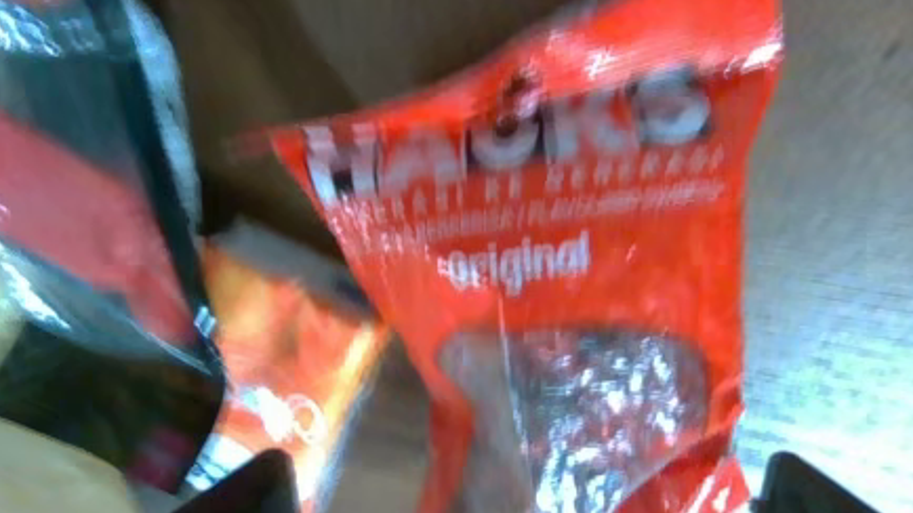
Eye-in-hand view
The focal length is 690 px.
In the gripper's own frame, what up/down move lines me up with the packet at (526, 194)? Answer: 2.1 cm up.
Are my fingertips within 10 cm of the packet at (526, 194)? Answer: Yes.
